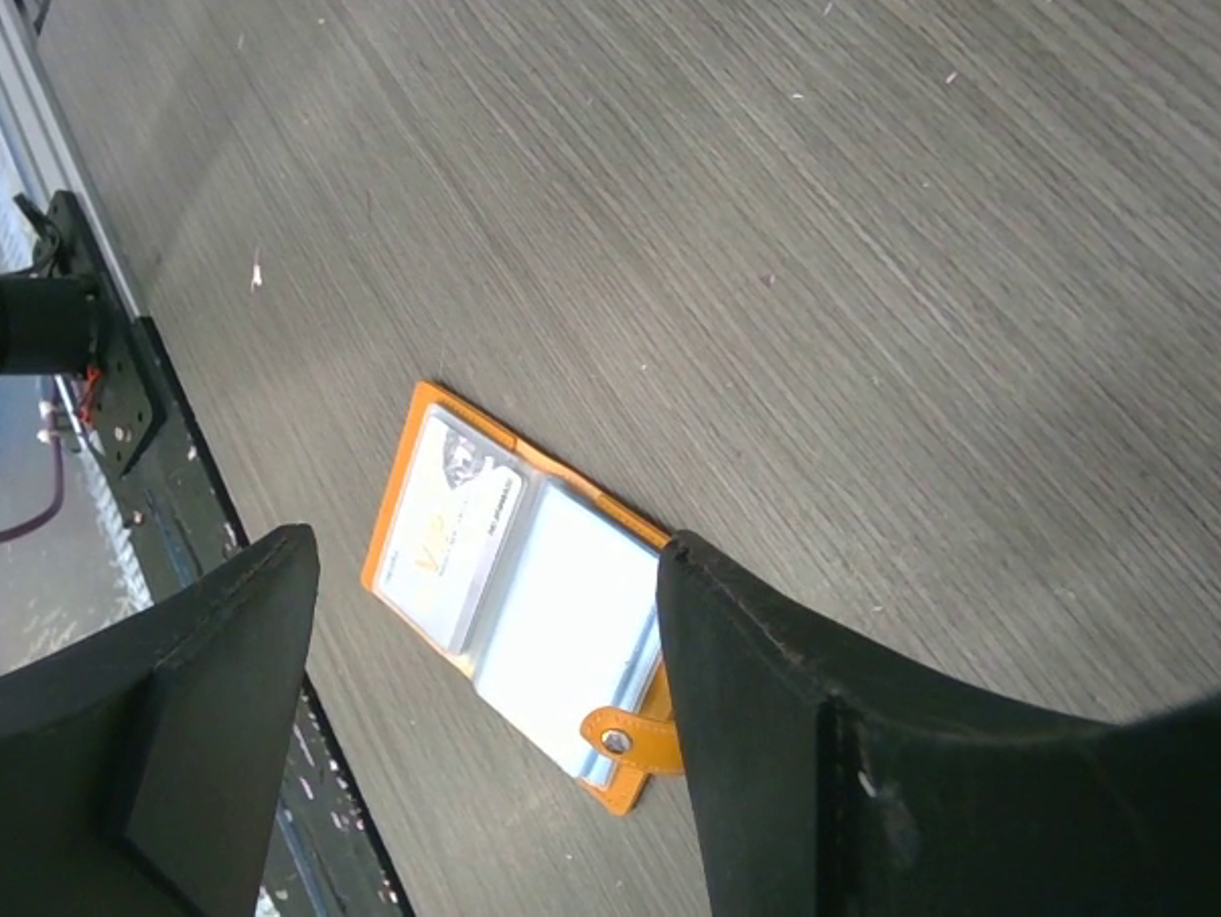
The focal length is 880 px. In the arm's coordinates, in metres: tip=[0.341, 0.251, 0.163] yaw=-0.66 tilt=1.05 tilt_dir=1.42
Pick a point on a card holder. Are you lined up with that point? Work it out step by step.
Card holder: at (562, 633)
Where the gripper would land, going straight down: (812, 495)
Error right in the picture: about -0.090 m
Error up in the picture: about -0.054 m
Picture right, in the arm's axes = (cos(yaw), sin(yaw)) = (cos(-0.66), sin(-0.66)) = (0.790, -0.613)
Picture up, in the arm's axes = (-sin(yaw), cos(yaw)) = (0.613, 0.790)
Move = error right * picture right + error up * picture up = -0.090 * (0.790, -0.613) + (-0.054) * (0.613, 0.790) = (-0.104, 0.013) m
Goal = tip + move = (0.341, 0.251) + (-0.104, 0.013) = (0.237, 0.264) m
Distance to move = sqrt((-0.104)^2 + 0.013^2) = 0.105 m
Lined up (within 0.02 m)? 0.105 >= 0.02, so no
